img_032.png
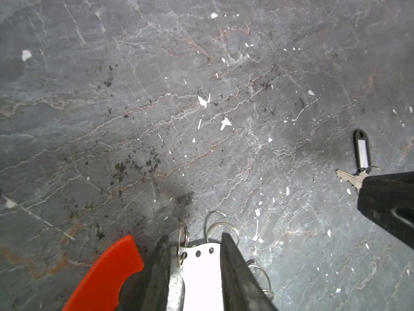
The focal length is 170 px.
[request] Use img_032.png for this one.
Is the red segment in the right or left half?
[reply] left
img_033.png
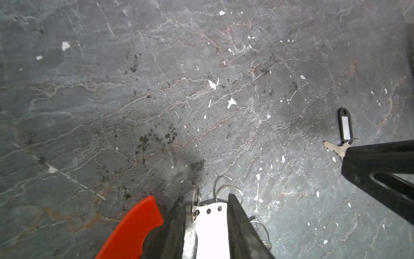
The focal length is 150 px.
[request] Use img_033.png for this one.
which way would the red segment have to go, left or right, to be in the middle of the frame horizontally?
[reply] right
